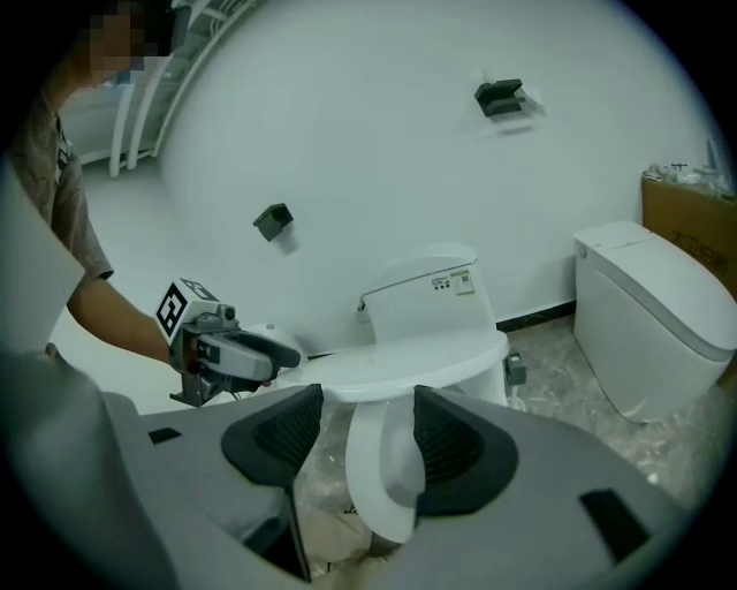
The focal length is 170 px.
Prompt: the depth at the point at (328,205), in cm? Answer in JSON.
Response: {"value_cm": 74}

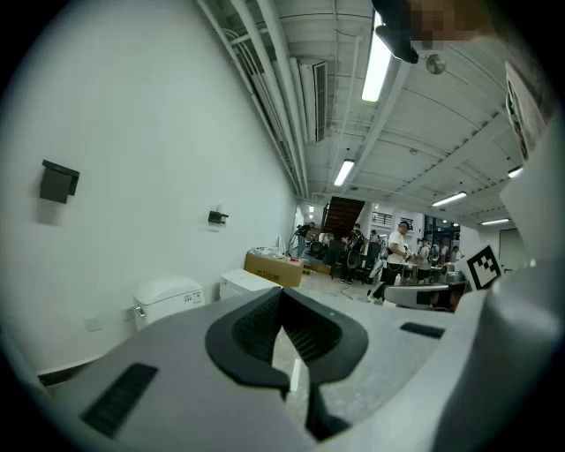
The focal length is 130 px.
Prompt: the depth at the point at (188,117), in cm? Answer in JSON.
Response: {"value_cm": 68}

